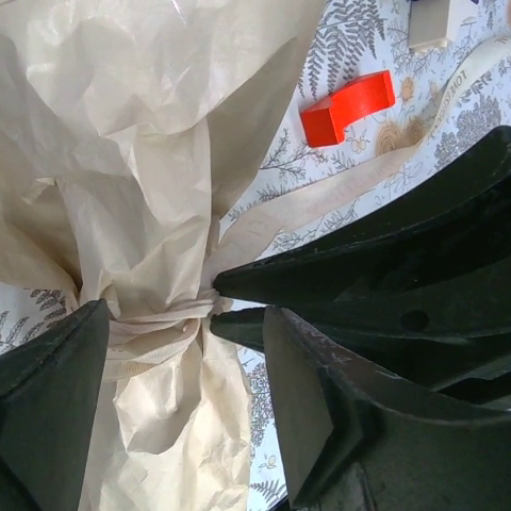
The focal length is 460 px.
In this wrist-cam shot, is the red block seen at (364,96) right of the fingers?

Yes

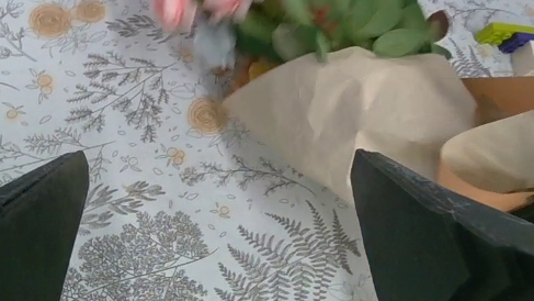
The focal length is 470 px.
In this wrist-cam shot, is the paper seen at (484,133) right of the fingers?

Yes

